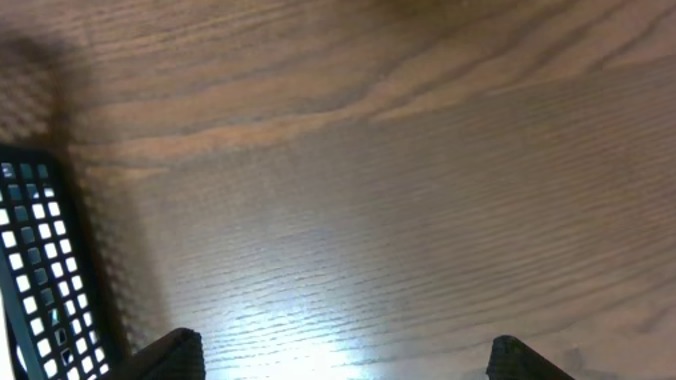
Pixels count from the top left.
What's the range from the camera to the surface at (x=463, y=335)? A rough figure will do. Approx. 29 cm
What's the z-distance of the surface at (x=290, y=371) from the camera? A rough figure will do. Approx. 30 cm
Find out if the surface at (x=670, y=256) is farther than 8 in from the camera Yes
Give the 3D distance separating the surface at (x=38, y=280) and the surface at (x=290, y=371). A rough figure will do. Approx. 17 cm
